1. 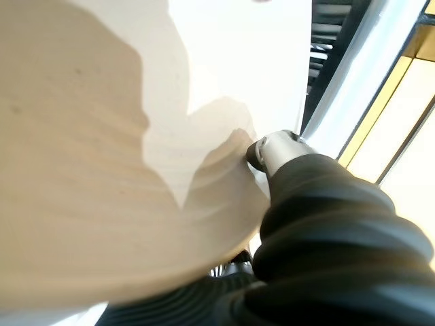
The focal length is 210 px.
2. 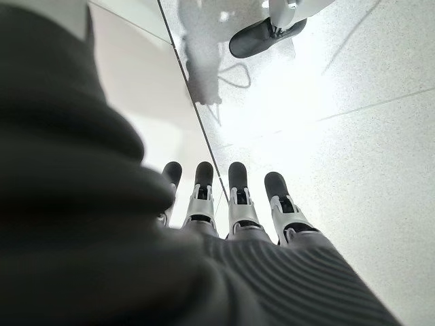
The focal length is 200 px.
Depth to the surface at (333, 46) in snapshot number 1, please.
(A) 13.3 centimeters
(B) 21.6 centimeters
(B)
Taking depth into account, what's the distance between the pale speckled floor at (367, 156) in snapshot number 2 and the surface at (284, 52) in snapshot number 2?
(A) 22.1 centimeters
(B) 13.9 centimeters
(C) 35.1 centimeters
(C)
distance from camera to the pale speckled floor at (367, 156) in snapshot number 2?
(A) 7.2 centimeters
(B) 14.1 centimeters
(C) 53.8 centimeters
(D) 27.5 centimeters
(C)
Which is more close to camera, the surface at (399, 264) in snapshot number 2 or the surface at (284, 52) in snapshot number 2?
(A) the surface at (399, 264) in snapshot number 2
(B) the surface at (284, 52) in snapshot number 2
(B)
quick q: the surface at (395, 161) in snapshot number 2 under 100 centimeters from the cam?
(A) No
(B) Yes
(B)
